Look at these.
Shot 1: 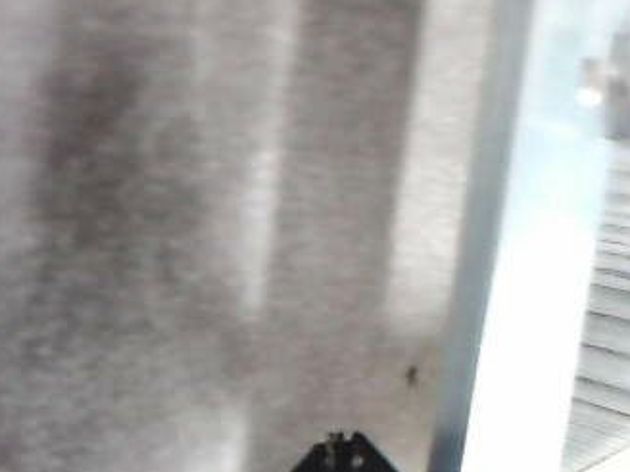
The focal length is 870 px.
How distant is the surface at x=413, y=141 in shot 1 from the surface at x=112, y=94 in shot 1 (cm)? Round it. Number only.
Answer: 7
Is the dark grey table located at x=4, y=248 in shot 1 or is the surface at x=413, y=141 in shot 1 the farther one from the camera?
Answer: surface at x=413, y=141 in shot 1
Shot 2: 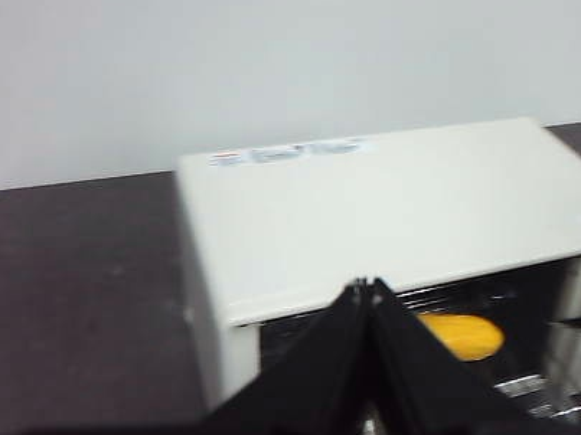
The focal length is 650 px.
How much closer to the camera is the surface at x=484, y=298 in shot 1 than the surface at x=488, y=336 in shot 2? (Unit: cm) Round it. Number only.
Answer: 40
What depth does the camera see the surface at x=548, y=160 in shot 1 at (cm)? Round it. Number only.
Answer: 13
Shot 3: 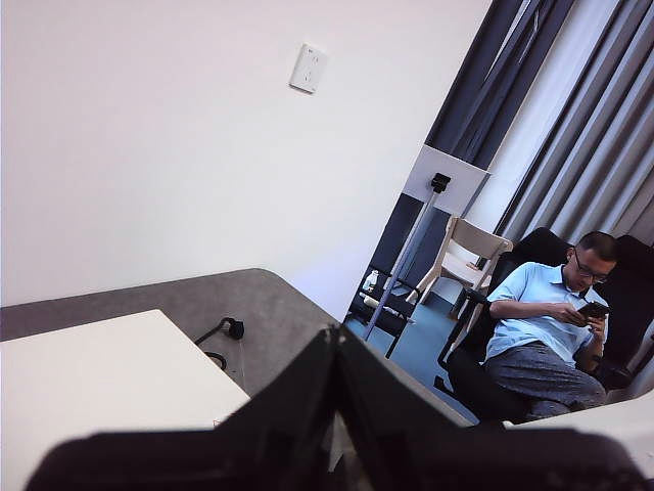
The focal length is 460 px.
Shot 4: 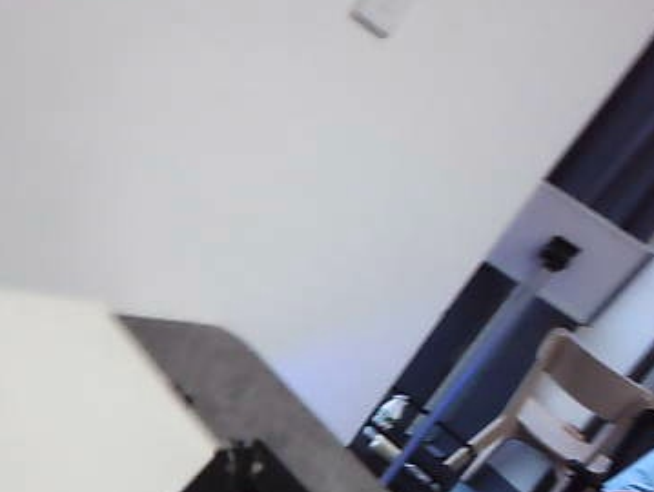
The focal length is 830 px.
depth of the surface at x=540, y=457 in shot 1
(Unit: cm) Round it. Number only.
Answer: 15
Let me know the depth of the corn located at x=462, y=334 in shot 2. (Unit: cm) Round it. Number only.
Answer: 52
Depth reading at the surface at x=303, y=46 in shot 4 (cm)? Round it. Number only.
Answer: 99
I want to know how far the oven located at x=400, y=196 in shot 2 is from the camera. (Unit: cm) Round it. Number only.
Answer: 53
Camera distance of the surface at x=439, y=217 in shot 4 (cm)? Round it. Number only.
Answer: 143
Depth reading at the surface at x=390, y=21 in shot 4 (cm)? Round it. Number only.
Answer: 106
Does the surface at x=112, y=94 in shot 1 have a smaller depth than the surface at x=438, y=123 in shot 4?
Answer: Yep
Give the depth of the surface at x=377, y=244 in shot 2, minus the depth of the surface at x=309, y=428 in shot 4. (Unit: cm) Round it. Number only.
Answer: -61
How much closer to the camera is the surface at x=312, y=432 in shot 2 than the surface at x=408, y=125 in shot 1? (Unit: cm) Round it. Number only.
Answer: 8
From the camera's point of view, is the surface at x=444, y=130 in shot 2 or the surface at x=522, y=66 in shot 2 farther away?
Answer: surface at x=522, y=66 in shot 2
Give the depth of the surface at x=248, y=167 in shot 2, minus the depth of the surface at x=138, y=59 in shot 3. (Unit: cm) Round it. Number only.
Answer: -13
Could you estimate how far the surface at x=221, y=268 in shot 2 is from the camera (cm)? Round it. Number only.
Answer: 45
